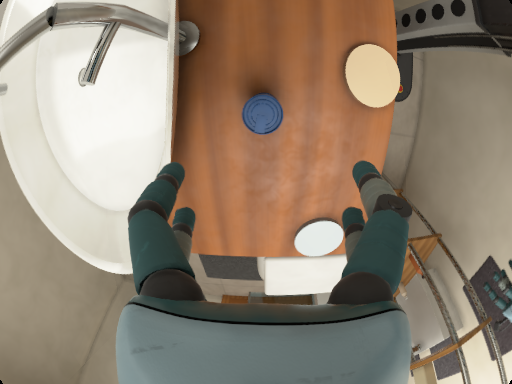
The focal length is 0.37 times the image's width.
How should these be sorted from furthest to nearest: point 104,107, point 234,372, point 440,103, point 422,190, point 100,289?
point 100,289, point 422,190, point 440,103, point 104,107, point 234,372

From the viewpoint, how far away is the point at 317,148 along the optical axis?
1.103 feet

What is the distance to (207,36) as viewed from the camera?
239 mm

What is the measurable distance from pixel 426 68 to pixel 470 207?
954 mm

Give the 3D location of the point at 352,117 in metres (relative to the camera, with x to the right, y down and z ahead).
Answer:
(0.175, -0.135, 0.299)

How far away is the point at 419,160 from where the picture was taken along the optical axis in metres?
1.032

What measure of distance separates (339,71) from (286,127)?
141 mm

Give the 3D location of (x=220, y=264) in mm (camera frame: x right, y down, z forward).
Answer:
(-364, 744, 1845)

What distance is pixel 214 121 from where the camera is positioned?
321mm

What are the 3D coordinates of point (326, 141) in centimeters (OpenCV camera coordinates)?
(13.0, -9.3, 32.8)

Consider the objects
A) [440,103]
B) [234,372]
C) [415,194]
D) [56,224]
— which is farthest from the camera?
[415,194]

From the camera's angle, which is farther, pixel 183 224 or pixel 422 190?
pixel 422 190

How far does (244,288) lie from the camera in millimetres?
2127

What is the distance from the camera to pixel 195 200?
414mm

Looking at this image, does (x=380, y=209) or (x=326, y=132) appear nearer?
(x=380, y=209)

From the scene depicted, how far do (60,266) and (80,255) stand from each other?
2.098 metres

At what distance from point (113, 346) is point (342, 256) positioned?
289.1cm

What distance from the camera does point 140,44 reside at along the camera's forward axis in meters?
0.229

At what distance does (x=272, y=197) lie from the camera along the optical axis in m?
0.398

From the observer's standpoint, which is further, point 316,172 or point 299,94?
point 316,172

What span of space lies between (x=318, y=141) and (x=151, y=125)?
12.41 inches

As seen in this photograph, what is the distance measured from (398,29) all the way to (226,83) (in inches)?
27.57

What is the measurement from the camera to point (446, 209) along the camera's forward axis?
2.506 ft
